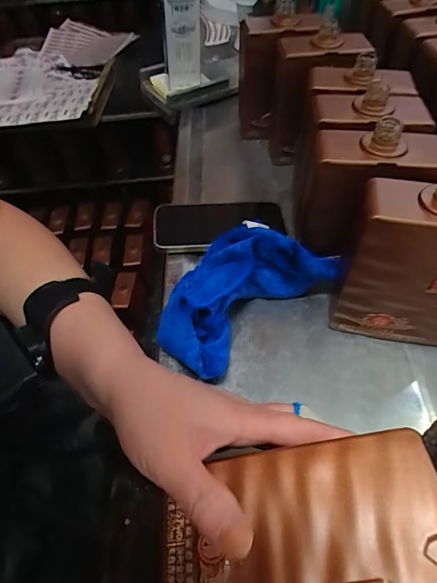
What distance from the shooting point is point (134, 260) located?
3.264 ft

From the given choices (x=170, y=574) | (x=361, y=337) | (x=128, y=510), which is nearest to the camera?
(x=170, y=574)

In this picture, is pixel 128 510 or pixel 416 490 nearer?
pixel 416 490

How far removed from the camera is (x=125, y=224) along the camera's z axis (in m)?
1.074

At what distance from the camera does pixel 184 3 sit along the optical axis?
527 mm

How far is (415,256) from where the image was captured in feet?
0.954

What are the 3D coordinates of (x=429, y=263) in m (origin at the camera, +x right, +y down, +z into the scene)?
(0.161, -0.021, 0.293)

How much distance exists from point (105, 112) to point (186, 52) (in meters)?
0.484

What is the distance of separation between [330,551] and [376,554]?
0.069 feet

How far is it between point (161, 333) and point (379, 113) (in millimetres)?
290

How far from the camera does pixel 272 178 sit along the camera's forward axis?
0.535 meters

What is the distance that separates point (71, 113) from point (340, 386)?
83.3cm

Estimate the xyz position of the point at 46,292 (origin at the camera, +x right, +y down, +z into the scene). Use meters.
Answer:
(-0.131, 0.001, 0.300)

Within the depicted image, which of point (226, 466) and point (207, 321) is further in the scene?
point (207, 321)

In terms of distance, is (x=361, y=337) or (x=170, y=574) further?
(x=361, y=337)

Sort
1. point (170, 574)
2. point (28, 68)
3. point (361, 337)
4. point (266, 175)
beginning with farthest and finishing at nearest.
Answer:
point (28, 68)
point (266, 175)
point (361, 337)
point (170, 574)

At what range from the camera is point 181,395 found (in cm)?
23.1

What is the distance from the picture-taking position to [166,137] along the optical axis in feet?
3.300

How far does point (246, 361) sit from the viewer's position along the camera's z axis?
0.377 m

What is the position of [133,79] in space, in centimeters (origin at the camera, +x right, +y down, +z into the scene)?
(-20.8, -52.1, 95.0)

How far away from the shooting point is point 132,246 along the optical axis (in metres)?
0.995

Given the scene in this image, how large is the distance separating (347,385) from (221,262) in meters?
0.168
